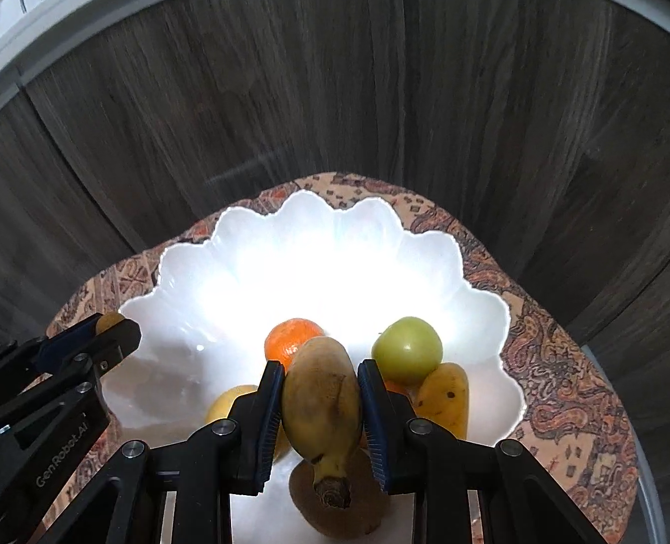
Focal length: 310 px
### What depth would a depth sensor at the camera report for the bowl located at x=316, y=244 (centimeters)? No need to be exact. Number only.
26

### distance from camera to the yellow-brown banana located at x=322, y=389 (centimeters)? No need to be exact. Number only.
10

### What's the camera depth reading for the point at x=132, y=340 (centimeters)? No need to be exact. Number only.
14

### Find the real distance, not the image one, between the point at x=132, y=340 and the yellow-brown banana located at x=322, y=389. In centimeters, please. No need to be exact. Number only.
12

